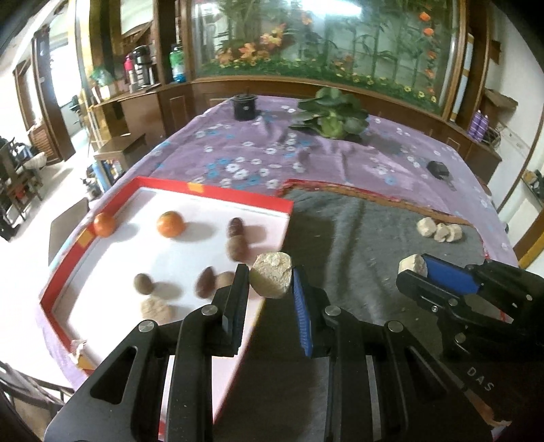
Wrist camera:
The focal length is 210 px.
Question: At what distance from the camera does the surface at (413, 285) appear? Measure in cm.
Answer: 11.2 cm.

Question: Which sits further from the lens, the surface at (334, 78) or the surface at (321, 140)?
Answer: The surface at (334, 78).

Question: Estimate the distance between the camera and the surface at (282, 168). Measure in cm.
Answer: 34.4 cm.

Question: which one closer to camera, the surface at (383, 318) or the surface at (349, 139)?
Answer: The surface at (383, 318).

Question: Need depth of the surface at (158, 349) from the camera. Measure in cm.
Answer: 6.0 cm.

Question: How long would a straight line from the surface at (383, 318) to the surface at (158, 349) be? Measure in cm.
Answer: 20.0 cm.

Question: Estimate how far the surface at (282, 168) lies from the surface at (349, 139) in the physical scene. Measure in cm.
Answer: 20.3 cm.

